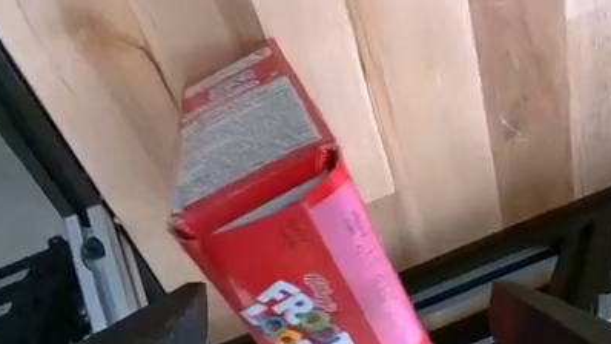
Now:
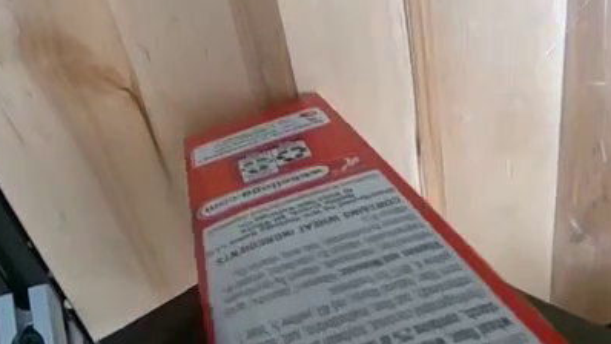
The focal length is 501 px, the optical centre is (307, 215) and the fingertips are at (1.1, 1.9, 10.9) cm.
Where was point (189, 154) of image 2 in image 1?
[185, 90]
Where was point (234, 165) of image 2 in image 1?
[208, 91]
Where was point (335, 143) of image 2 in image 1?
[269, 66]
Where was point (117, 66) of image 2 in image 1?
[132, 31]
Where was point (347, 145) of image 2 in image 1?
[275, 65]
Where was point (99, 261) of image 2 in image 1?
[136, 182]
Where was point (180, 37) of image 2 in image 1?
[174, 5]
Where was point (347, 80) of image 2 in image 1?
[300, 25]
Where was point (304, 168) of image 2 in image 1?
[246, 84]
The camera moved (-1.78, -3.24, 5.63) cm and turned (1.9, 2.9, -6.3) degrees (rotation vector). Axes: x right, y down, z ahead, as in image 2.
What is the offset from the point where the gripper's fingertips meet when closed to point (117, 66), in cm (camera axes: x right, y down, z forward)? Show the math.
Match in image 1: (132, 31)
Lens distortion: small
Without the rotation = (132, 31) rotated by (-1.9, -2.9, 6.3) degrees = (126, 27)
Disparity in y = 27 - 66 = -39 px
Pixels from centre = 27 - 215 = -188 px
Depth = (focal length * move down - pixels from centre * move ahead) / disparity = (501 * (-3.24) - (-188) * 5.63) / (-39) = (-1623.24 - (-1058.44)) / (-39) = -564.8 / (-39) = 14.5 cm
Right of the camera = (x - centre x) * depth / focal length = (117 - 307) * 14.5 / 501 = -5.5 cm
Down from the camera = (y - centre y) * depth / focal length = (66 - 215) * 14.5 / 501 = -4.3 cm
From the fingertips = (right, down, depth) - fingertips = (-5.5, -4.3, 14.5) - (1.1, 1.9, 10.9) = (-6.6, -6.2, 3.6) cm
Is that point where the fingertips would close? no
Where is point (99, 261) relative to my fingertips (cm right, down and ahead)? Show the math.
Match in image 1: (136, 182)
Lens distortion: small
Without the rotation = (136, 182) rotated by (-1.9, -2.9, 6.3) degrees = (111, 178)
Disparity in y = 178 - 261 = -83 px
Pixels from centre = 178 - 215 = -37 px
Depth = (focal length * move down - pixels from centre * move ahead) / disparity = (501 * (-3.24) - (-37) * 5.63) / (-83) = (-1623.24 - (-208.31)) / (-83) = -1414.93 / (-83) = 17.0 cm
Right of the camera = (x - centre x) * depth / focal length = (99 - 307) * 17.0 / 501 = -7.1 cm
Down from the camera = (y - centre y) * depth / focal length = (261 - 215) * 17.0 / 501 = 1.6 cm
From the fingertips = (right, down, depth) - fingertips = (-7.1, 1.6, 17.0) - (1.1, 1.9, 10.9) = (-8.2, -0.3, 6.1) cm
Is that point where the fingertips would close? no
